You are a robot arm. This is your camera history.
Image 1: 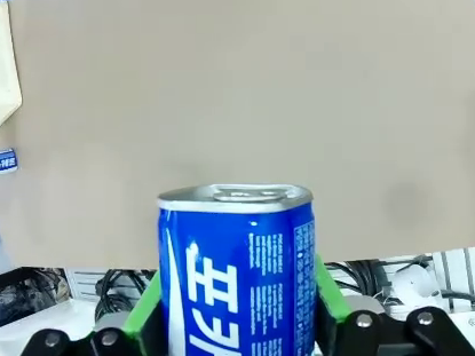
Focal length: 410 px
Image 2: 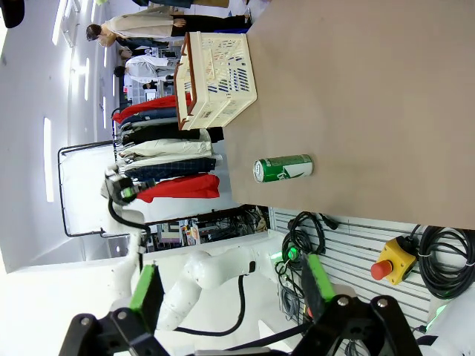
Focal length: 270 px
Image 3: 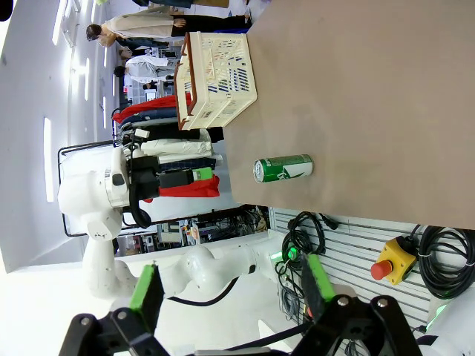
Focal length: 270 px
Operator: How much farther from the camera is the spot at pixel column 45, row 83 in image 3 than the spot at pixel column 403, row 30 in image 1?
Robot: 2345 mm
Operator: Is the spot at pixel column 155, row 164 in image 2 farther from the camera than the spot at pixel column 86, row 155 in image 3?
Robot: No
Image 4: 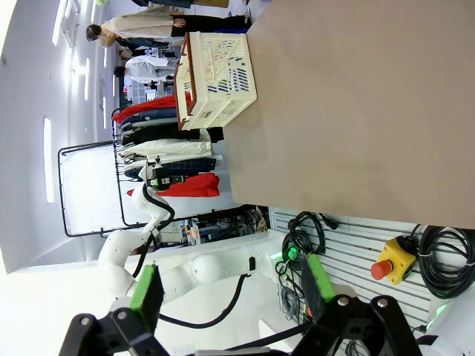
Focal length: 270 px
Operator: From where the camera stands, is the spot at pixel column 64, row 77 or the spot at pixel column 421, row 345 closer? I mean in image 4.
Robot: The spot at pixel column 421, row 345
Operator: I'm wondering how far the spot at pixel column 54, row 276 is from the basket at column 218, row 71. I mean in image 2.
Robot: 1898 mm
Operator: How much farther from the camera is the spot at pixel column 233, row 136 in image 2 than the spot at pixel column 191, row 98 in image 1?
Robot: 614 mm
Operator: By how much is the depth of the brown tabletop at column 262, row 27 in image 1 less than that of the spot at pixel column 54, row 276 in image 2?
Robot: 1217 mm
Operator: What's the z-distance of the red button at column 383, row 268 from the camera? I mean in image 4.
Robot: 474 mm
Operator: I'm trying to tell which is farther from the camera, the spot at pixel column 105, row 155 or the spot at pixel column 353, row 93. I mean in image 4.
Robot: The spot at pixel column 105, row 155
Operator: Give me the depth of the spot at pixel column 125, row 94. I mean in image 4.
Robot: 7807 mm
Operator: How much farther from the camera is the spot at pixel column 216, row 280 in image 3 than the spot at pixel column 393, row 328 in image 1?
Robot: 795 mm
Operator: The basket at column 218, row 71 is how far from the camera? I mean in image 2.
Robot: 780 mm
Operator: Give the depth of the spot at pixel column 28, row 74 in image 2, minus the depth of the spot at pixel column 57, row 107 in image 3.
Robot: -1046 mm
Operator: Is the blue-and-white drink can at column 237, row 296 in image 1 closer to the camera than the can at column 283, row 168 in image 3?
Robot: Yes
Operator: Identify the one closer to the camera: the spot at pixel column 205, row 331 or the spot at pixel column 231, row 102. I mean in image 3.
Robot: The spot at pixel column 231, row 102
